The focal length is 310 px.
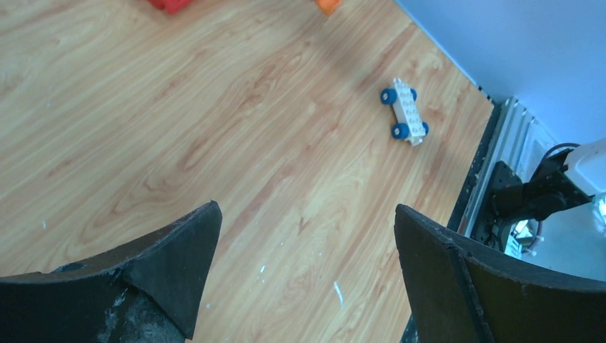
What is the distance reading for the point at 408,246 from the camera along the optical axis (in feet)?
0.42

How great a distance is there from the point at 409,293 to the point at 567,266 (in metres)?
0.69

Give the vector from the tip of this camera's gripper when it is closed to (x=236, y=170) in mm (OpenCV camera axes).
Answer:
(-88, -22, 236)

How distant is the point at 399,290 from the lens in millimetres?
435

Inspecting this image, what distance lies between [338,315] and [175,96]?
1.116ft

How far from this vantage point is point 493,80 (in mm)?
721

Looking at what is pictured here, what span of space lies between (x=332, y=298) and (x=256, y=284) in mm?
101

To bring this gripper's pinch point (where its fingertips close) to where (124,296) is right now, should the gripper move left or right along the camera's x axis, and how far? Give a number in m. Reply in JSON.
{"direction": "left", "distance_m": 0.042}

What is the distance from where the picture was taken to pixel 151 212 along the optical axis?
0.33m

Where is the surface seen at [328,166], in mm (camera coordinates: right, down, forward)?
(29, -12, 446)

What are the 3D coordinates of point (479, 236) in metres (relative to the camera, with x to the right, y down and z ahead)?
(0.293, 0.106, 0.525)

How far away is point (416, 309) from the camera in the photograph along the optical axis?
0.389 feet

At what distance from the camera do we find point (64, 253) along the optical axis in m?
0.29

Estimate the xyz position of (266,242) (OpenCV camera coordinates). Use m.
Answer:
(-0.050, 0.083, 0.375)

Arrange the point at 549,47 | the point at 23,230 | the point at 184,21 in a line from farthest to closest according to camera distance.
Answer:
the point at 549,47 > the point at 184,21 > the point at 23,230

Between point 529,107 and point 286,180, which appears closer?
point 286,180

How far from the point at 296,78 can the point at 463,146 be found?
13.84 inches

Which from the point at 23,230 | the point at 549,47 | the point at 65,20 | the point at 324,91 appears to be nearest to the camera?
the point at 23,230

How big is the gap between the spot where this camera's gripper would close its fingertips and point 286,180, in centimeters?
26.3

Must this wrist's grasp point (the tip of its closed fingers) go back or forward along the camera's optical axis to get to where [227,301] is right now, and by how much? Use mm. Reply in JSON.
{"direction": "forward", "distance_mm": 188}

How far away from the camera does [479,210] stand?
545mm

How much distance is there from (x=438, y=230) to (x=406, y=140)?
0.44 meters

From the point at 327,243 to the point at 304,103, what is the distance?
0.676ft

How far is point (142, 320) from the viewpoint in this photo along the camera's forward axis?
0.08 meters

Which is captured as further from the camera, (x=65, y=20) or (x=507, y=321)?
(x=65, y=20)

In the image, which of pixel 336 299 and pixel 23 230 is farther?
pixel 336 299

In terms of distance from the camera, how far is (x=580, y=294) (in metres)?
0.05
